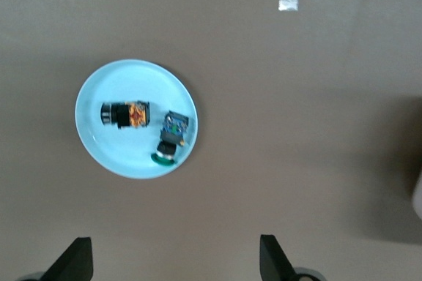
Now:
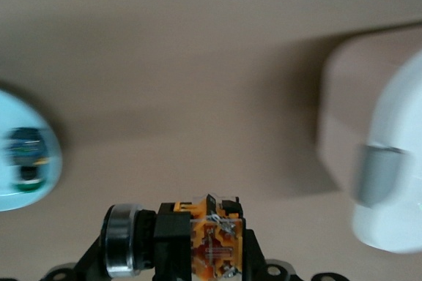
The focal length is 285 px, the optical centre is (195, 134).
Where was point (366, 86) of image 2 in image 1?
out of view
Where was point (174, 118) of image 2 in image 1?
[293, 134]
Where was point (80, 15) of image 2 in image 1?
[253, 36]
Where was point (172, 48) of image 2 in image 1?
[312, 77]
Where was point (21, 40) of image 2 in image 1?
[202, 44]
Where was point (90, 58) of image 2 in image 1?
[247, 69]
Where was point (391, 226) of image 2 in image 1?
out of view
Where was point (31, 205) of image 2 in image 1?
[144, 180]
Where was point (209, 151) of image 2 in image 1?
[311, 171]
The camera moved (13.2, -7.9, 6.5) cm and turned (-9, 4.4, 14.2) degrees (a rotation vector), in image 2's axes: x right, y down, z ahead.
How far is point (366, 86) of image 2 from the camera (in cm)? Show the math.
Match in image 1: out of view, so can't triangulate
Depth ≈ 26.3 cm
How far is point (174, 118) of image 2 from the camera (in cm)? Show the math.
Match in image 1: (293, 134)
Lens distortion: small
Without the rotation = (293, 134) rotated by (9, -4.4, -14.2) degrees = (262, 68)
Disparity in x = 262 − 174 = 88 px
Pixels from centre = 262 − 195 = 67 px
Depth = (focal length × move right − pixels from centre × move ahead) / disparity = (285 × 13.2 − 67 × 6.5) / 88 = (3762 − 435.5) / 88 = 3326.5 / 88 = 37.8 cm
